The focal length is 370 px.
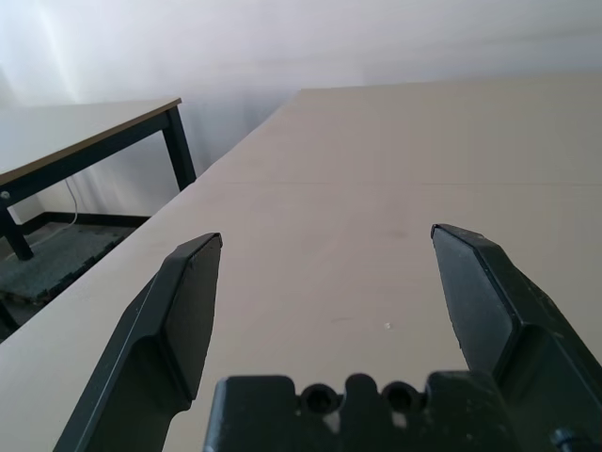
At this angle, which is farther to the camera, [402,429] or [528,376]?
[528,376]

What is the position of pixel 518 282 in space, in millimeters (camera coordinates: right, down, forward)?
(51, 13, 87)

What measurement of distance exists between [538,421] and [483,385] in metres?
0.026

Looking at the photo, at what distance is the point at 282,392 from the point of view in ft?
0.209

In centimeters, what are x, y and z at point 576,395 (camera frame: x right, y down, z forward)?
(5.0, 3.0, 6.7)

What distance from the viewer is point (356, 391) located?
2.48 inches

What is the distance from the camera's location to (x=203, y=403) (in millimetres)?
207

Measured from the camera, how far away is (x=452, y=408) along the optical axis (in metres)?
0.059

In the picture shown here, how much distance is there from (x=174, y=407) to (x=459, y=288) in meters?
0.082

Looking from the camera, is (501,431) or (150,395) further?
(150,395)

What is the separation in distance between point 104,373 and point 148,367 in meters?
0.010

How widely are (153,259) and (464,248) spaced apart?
1.013 ft

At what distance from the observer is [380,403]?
6.1 cm

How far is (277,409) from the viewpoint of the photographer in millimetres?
61

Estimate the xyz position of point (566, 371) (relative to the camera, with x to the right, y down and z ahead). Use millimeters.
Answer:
(50, 27, 69)

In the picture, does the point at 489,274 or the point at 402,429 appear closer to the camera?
the point at 402,429

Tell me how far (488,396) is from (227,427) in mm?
42

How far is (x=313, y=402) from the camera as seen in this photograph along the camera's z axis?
0.215ft

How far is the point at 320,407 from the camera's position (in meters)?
0.065

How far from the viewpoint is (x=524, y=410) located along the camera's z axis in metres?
0.080
